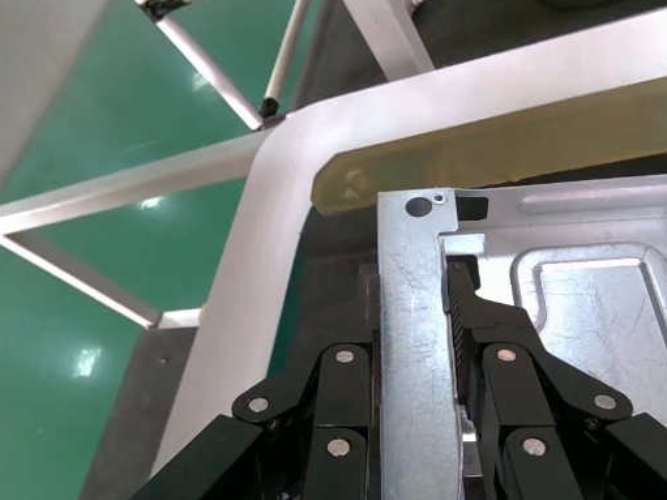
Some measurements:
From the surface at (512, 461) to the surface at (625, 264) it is fourteen centimetres.
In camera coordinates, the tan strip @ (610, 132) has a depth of twenty-four centimetres.
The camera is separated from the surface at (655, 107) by twenty-four centimetres.
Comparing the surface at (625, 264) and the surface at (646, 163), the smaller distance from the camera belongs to the surface at (625, 264).
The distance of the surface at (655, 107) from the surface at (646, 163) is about three centimetres.
